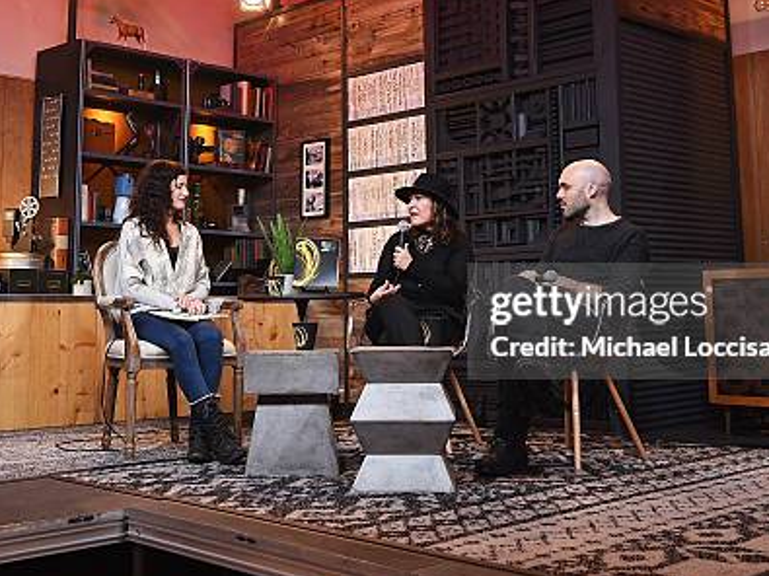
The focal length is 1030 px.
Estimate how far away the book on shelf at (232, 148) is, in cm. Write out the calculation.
Edge pixels: (232, 129), (232, 167)
Real size ~ 29.4 cm
Size in the image = 167 - 129 = 38 px
Distance = focal length * real size / size in the image = 1030 * 29.4 / 38 = 796.9 cm
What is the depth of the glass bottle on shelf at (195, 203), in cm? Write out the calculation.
Edge pixels: (193, 180), (195, 225)
Real size ~ 33.8 cm
Size in the image = sqrt((195 - 193)**2 + (225 - 180)**2) = 45 px
Distance = focal length * real size / size in the image = 1030 * 33.8 / 45 = 773.6 cm
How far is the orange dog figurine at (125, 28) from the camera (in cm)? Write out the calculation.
Edge pixels: (109, 21), (146, 36)
Real size ~ 28.9 cm
Size in the image = sqrt((146 - 109)**2 + (36 - 21)**2) = 40 px
Distance = focal length * real size / size in the image = 1030 * 28.9 / 40 = 744.2 cm
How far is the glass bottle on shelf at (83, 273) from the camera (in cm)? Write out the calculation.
Edge pixels: (82, 251), (81, 295)
Real size ~ 28.3 cm
Size in the image = sqrt((82 - 81)**2 + (295 - 251)**2) = 44 px
Distance = focal length * real size / size in the image = 1030 * 28.3 / 44 = 662.5 cm
